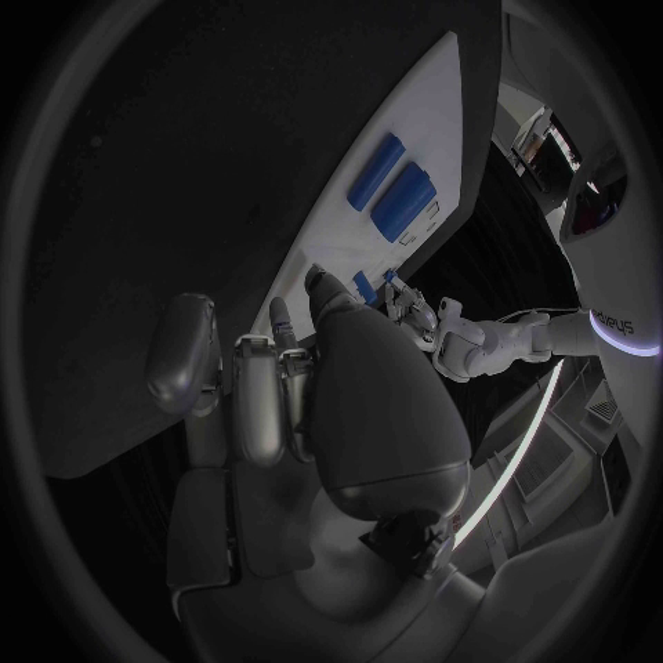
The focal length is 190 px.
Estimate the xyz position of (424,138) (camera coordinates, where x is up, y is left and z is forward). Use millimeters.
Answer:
(139, -89, 120)

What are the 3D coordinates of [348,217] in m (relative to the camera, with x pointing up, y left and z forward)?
(0.087, -0.022, 0.166)

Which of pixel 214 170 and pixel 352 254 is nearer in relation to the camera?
pixel 214 170

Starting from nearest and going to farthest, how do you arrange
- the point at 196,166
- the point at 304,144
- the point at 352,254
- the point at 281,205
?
the point at 196,166, the point at 304,144, the point at 281,205, the point at 352,254

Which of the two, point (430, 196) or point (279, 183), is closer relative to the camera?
point (279, 183)

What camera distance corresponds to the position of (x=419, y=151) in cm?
13.2

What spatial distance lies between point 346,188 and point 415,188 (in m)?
0.069

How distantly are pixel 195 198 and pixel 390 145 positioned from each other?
0.423 feet

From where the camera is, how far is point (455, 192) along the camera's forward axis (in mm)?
268

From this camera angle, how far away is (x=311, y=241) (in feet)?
0.533

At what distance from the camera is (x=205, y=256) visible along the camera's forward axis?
11.0 centimetres

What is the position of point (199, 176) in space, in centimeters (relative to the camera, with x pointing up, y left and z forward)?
(6.3, 6.4, 6.9)

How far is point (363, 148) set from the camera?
10.5cm

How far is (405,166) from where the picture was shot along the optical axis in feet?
0.467

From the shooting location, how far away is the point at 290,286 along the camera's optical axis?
18.2cm

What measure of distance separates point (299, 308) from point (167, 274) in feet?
0.546

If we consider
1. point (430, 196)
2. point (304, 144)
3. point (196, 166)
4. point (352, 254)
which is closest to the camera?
point (196, 166)

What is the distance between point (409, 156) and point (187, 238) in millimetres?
187

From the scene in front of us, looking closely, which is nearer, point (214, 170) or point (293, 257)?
point (214, 170)

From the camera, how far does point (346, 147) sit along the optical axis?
0.349 feet

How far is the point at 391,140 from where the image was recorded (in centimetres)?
10.2

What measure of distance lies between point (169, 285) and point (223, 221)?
0.055m
